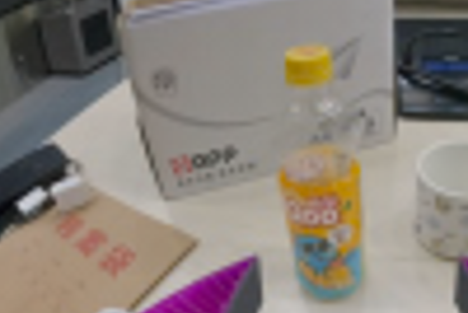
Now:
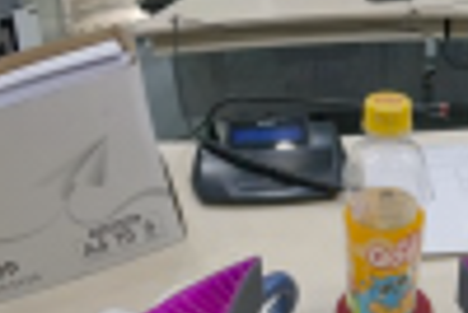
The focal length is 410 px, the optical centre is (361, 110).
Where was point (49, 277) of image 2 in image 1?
[264, 166]
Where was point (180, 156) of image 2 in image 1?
hidden
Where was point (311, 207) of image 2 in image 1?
out of view
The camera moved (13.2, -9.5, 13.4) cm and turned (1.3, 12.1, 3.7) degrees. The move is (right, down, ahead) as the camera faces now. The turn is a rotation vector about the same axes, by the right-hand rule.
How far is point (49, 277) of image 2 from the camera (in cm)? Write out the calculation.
Same point in image 1: (264, 166)
Lens distortion: too large to triangulate
Depth ≈ 32.0 cm
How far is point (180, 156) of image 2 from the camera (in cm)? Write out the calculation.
Same point in image 1: hidden, so can't triangulate
Depth ≈ 59.5 cm
